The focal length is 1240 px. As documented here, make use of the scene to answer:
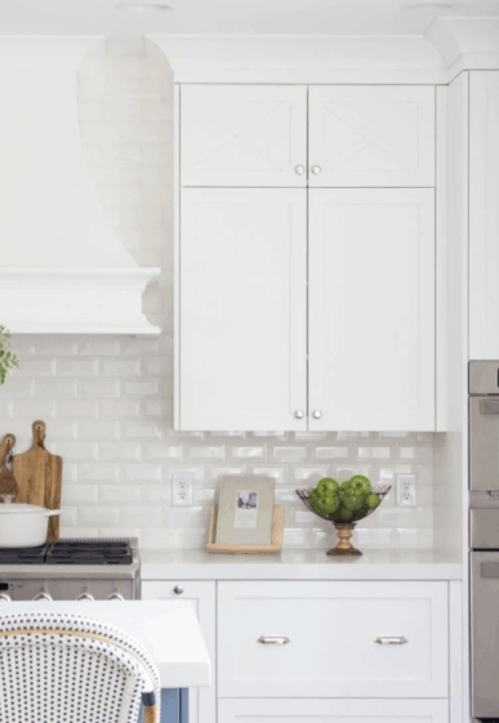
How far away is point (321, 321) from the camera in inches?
173

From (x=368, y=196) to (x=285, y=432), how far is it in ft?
3.02

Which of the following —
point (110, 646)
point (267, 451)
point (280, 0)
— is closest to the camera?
point (110, 646)

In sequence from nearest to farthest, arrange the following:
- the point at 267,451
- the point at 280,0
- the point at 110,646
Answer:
the point at 110,646 < the point at 280,0 < the point at 267,451

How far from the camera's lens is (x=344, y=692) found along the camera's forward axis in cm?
411

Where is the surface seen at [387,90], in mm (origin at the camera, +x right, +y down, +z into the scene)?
(488, -961, 4443)

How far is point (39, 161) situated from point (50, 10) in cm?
51

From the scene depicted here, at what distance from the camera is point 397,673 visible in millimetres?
4138

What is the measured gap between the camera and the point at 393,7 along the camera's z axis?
162 inches

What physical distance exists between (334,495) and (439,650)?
65cm

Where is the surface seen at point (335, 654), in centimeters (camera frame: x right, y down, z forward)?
(29, 97, 413)

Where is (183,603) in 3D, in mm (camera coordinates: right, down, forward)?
(-171, 631, 3206)

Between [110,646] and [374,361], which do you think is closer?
[110,646]

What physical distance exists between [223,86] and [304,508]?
1.59 m

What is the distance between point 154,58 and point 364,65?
78 cm

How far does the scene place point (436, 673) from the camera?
4.15 m

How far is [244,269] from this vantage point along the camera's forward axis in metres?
4.37

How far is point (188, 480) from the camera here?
4680mm

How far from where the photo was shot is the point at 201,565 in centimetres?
413

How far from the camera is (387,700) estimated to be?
13.5 ft

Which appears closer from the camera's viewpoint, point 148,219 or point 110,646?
point 110,646

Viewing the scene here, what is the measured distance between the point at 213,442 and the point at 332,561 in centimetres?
71

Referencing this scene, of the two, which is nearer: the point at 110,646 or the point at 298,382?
the point at 110,646
